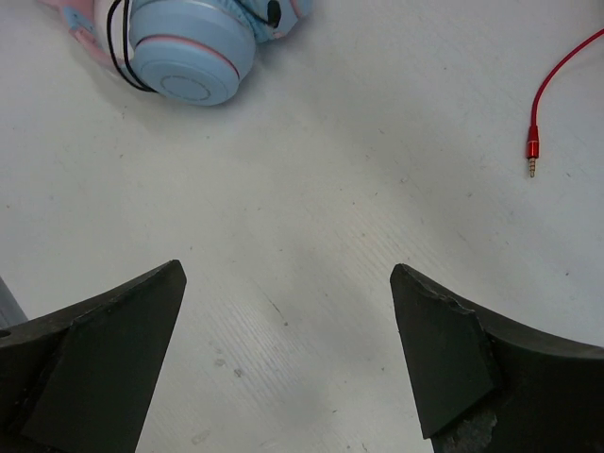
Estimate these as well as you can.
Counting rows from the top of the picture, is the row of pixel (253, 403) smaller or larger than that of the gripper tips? larger
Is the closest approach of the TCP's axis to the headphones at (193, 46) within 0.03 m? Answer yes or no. no
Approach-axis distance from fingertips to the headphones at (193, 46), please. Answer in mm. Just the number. 148
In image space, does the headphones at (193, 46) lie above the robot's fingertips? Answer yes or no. yes
